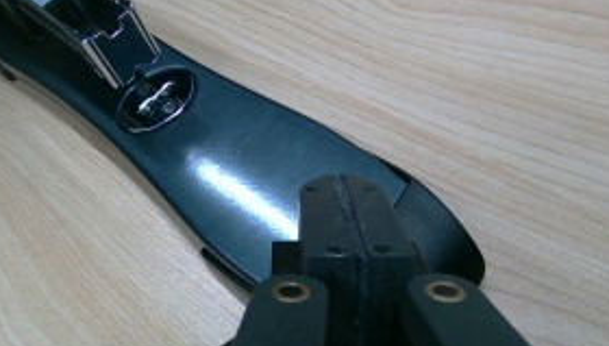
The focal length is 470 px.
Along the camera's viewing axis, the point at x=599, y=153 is 134 mm out.
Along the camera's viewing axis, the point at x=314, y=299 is 67 mm out.
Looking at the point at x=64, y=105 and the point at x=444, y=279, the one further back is the point at x=64, y=105.
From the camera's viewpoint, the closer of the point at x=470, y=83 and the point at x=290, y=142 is the point at x=290, y=142.
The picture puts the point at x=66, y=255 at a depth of 144 mm.
